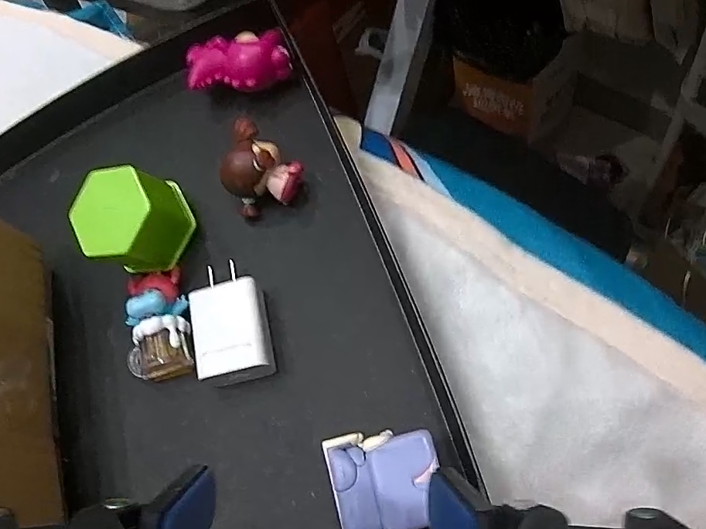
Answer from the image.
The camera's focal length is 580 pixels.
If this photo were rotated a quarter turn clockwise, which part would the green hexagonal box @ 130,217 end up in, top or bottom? top
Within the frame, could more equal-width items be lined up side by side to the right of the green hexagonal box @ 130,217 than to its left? yes
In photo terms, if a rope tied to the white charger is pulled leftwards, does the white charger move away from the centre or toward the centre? away from the centre
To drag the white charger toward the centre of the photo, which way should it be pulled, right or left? right
